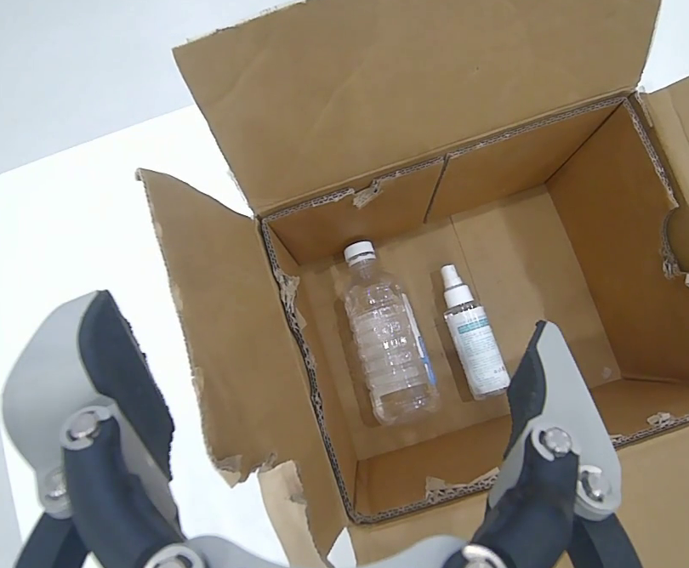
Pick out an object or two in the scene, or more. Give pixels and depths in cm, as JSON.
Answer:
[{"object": "spray", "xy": [470, 327], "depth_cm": 39.7}, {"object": "bottle", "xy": [390, 348], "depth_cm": 39.0}, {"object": "box", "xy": [446, 47], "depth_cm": 25.6}]

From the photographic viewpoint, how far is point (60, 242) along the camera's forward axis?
48.8 centimetres

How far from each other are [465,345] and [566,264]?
0.149 metres

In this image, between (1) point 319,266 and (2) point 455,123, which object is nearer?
(2) point 455,123

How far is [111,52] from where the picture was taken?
4.085ft

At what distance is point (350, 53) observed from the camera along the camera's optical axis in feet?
0.804

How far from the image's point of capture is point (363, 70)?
0.254 m

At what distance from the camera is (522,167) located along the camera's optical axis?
388 mm

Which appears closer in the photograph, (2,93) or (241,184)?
(241,184)

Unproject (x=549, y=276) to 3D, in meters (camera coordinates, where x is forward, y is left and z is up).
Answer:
(0.438, -0.218, 0.008)

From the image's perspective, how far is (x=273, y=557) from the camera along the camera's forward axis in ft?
1.335

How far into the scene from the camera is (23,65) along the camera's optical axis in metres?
1.259

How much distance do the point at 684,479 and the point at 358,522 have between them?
0.209 metres

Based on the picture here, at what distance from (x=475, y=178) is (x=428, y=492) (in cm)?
26.5

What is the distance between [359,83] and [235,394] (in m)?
0.200

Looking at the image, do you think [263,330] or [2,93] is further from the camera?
[2,93]

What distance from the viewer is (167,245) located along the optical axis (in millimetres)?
185

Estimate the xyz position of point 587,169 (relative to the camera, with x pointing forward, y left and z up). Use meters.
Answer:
(0.380, -0.224, 0.105)
